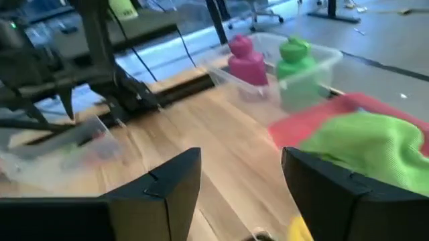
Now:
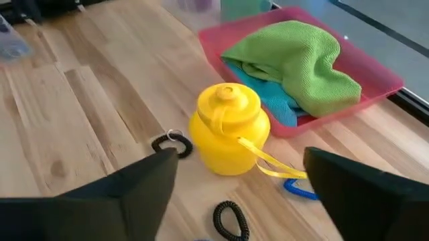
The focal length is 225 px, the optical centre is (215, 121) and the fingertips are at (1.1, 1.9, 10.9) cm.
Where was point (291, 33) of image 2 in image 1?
[365, 125]
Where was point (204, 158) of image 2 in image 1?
out of view
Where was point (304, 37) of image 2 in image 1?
[381, 128]
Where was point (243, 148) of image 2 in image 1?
out of view
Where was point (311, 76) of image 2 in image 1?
[401, 167]
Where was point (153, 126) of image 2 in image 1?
[237, 226]
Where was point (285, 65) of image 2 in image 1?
[366, 156]
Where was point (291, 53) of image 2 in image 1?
[370, 145]
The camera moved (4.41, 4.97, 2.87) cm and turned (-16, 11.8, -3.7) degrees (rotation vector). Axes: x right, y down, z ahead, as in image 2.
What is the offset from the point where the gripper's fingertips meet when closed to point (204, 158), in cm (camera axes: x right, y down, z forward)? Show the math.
In image 1: out of view, so can't triangulate
Estimated depth ≈ 29.0 cm
Right of the camera = (x − centre x) × depth ÷ focal length = (204 − 215) × 29.0 ÷ 225 = -1.4 cm
Down from the camera = (y − centre y) × depth ÷ focal length = (158 − 121) × 29.0 ÷ 225 = 4.8 cm
From the fingertips = (right, down, depth) − fingertips = (-1.4, 4.8, 29.0) − (1.1, 1.9, 10.9) = (-2.5, 2.9, 18.1) cm
Between the fingers? no
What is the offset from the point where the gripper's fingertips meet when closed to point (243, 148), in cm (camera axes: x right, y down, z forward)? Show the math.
In image 1: out of view, so can't triangulate
Estimated depth ≈ 24.7 cm
Right of the camera = (x − centre x) × depth ÷ focal length = (243 − 215) × 24.7 ÷ 225 = 3.1 cm
Down from the camera = (y − centre y) × depth ÷ focal length = (148 − 121) × 24.7 ÷ 225 = 3.0 cm
From the fingertips = (right, down, depth) − fingertips = (3.1, 3.0, 24.7) − (1.1, 1.9, 10.9) = (2.0, 1.1, 13.8) cm
Between the fingers? no
